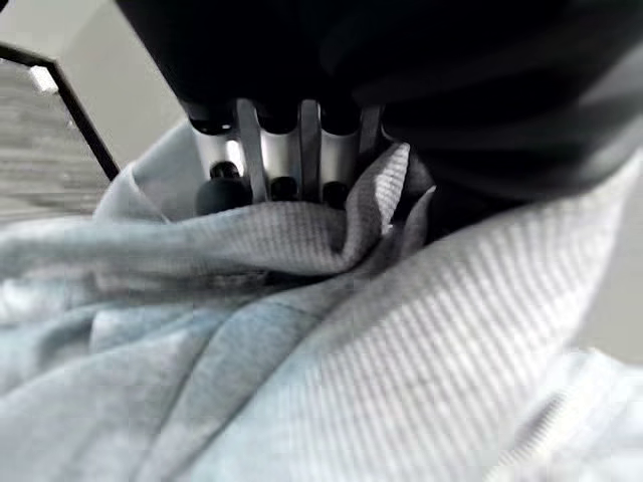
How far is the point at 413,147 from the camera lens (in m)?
0.071

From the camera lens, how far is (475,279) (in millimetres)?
67

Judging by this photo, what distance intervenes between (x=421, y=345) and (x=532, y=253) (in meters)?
0.030

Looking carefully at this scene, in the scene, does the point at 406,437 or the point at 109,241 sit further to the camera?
the point at 109,241

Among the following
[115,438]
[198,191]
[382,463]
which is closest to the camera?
[382,463]

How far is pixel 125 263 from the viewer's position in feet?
0.350

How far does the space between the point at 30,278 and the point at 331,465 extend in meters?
0.123

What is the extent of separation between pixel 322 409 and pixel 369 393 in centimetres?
1.1

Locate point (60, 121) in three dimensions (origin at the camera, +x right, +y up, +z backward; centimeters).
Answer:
(-75.8, 39.2, -89.0)

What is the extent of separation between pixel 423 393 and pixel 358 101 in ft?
0.210

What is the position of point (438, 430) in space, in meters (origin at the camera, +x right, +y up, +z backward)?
(0.022, -0.035, -0.064)

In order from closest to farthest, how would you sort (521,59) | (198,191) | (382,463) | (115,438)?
1. (521,59)
2. (382,463)
3. (115,438)
4. (198,191)

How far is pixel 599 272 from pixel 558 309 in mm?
12

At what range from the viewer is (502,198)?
0.065 m

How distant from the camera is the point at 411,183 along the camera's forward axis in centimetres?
10.4

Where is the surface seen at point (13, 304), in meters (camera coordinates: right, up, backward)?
(-0.112, -0.016, -0.111)

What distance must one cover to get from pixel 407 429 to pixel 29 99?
1216 millimetres

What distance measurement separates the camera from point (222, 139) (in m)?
0.098

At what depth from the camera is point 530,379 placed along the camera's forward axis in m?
0.063

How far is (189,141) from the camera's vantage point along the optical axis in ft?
0.359

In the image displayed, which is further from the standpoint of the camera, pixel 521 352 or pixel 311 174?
pixel 311 174

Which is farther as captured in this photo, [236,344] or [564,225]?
[236,344]

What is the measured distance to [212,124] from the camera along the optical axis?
9.4cm
